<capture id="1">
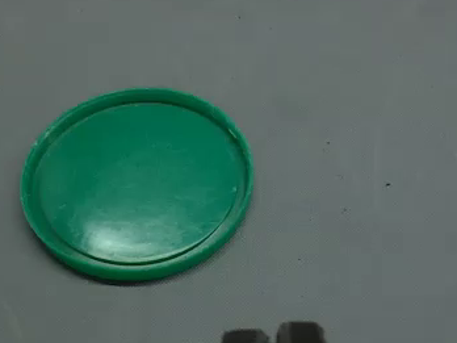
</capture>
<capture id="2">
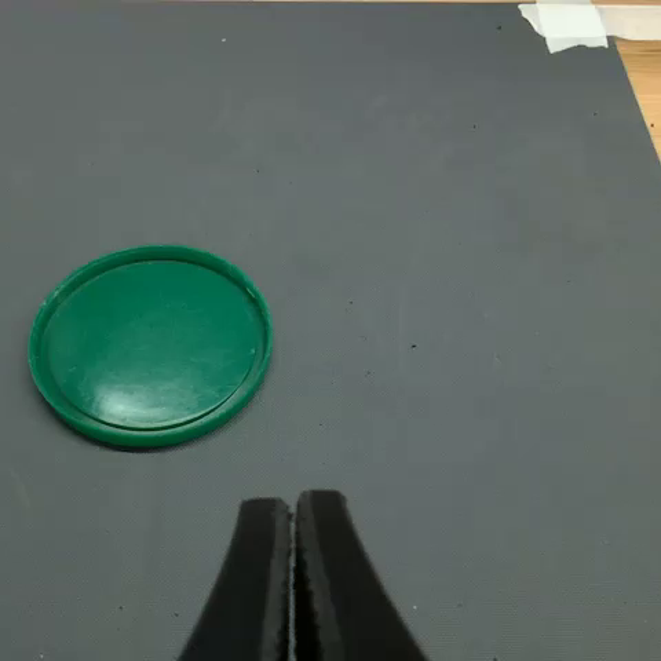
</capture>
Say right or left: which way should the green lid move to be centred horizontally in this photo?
Right
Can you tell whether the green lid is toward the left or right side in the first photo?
Left
